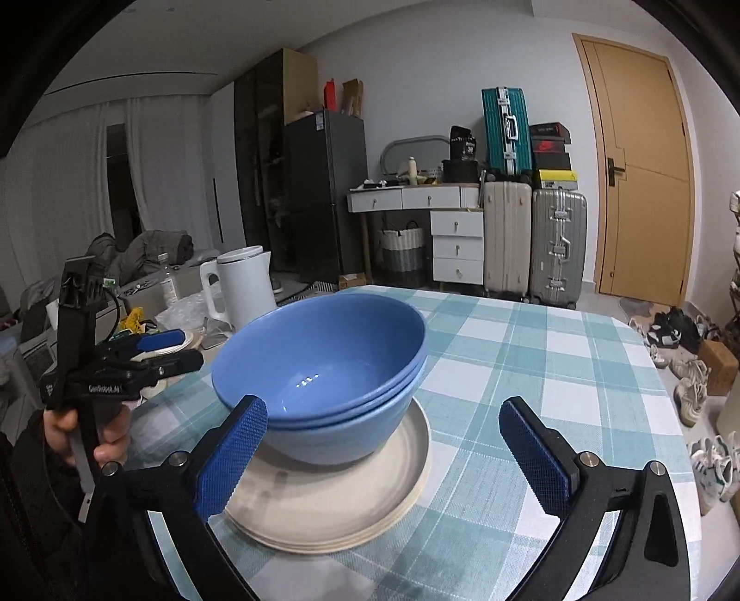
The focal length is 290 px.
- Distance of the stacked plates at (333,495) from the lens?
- Somewhere near 21.6 centimetres.
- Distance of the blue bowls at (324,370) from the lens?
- Somewhere near 29.9 centimetres.
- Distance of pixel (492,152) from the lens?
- Somewhere near 160.6 centimetres.
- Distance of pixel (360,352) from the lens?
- Somewhere near 30.0 centimetres.
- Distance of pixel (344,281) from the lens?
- Somewhere near 237.4 centimetres.
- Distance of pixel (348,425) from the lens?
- Somewhere near 16.3 centimetres.
